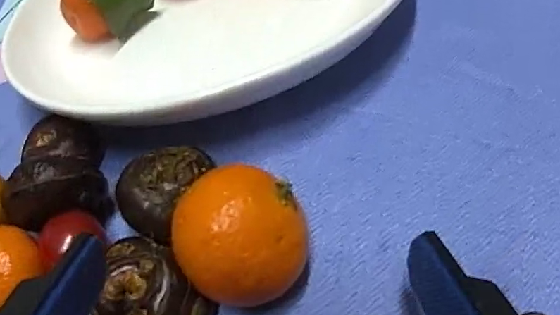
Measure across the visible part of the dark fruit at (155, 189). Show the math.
Real size ~ 3.6 cm
Edges: (132, 228), (181, 147)
Apparent size = sqrt((181 - 132)**2 + (228 - 147)**2) = 95 px
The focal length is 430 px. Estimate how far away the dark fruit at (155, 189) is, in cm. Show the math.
Distance from the camera = focal length * real size / apparent size = 430 * 3.6 / 95 = 16.3 cm
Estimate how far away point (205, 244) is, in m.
0.119
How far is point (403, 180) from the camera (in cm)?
15.8
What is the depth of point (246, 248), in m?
0.117
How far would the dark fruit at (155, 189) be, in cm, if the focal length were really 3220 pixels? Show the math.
Distance from the camera = focal length * real size / apparent size = 3220 * 3.6 / 95 = 122.0 cm
